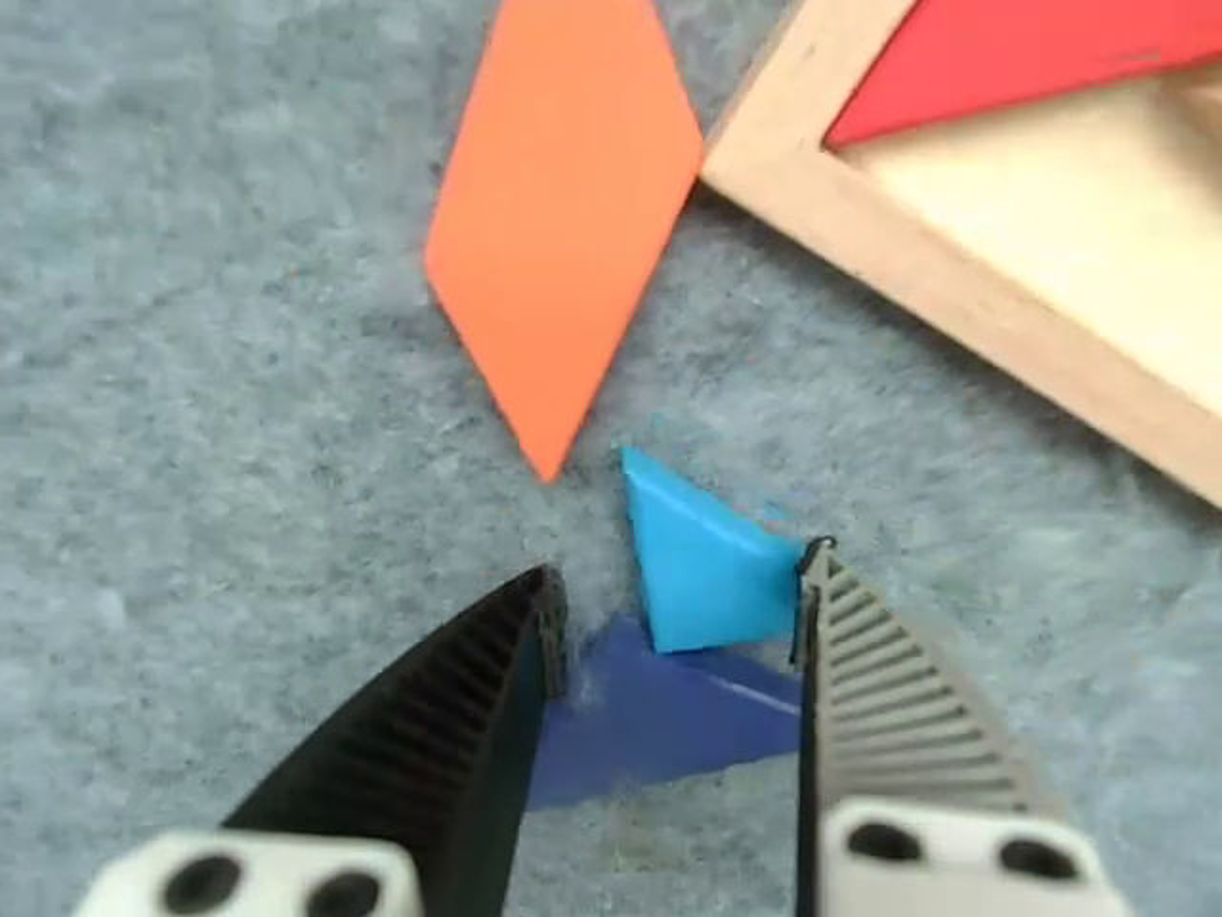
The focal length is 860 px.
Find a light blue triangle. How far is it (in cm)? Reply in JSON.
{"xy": [705, 564], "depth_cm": 12.5}
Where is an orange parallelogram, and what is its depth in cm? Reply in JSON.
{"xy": [564, 211], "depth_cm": 9.7}
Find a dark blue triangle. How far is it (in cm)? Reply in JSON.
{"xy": [661, 709], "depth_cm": 13.8}
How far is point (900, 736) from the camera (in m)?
0.09
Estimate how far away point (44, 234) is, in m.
0.11
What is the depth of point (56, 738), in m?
0.16
